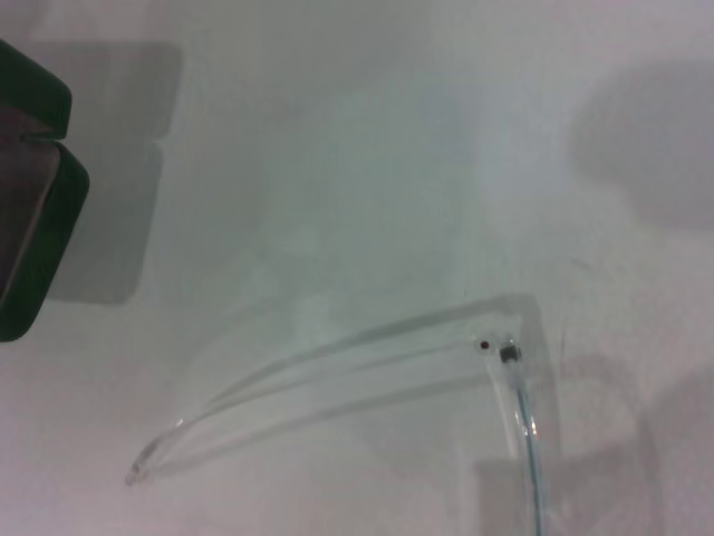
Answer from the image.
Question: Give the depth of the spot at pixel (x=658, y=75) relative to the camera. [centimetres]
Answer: 21.8

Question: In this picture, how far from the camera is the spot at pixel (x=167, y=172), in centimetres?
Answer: 25.1

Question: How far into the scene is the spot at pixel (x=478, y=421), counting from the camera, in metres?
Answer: 0.207

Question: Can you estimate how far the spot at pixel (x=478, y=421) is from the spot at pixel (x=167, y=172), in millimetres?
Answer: 143

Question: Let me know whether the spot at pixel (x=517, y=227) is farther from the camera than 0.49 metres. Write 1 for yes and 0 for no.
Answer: 0

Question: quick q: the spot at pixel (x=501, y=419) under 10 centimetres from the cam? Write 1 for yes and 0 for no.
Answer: 0

